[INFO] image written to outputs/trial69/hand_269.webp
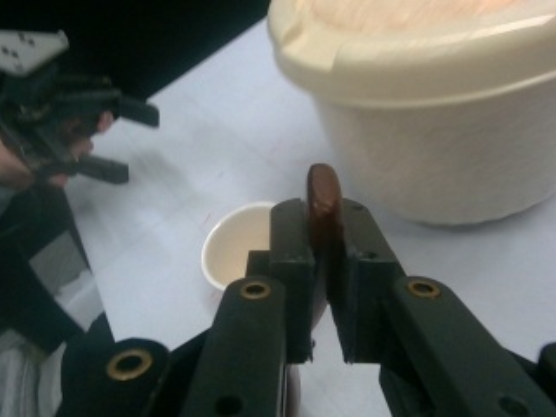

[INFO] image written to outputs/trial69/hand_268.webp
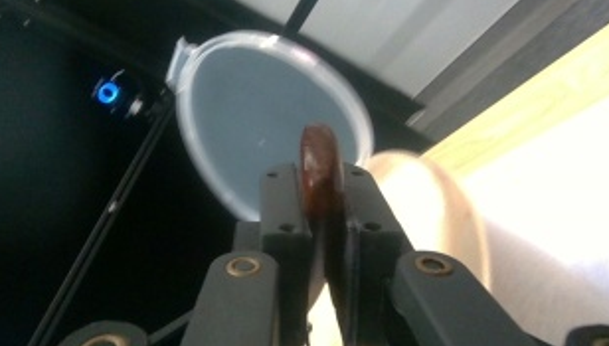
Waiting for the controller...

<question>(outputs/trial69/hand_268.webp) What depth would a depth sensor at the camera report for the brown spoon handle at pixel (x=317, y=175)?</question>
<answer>91 millimetres.</answer>
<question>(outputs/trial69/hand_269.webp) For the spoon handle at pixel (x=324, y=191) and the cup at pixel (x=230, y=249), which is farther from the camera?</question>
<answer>The cup.</answer>
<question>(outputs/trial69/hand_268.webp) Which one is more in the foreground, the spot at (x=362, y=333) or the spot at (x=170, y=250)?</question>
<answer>The spot at (x=362, y=333).</answer>
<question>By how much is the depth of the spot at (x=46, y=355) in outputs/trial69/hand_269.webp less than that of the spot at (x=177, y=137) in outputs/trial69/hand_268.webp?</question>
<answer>1005 millimetres.</answer>
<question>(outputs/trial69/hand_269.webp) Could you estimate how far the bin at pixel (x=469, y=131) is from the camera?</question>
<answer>174 millimetres.</answer>
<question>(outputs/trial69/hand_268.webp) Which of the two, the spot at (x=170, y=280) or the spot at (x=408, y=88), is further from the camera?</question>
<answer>The spot at (x=408, y=88).</answer>
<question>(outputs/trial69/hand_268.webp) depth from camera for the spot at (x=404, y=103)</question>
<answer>2068 millimetres.</answer>
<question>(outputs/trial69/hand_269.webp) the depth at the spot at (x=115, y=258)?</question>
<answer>366 millimetres.</answer>
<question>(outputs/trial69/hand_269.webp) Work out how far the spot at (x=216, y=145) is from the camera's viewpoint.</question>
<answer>425 millimetres.</answer>
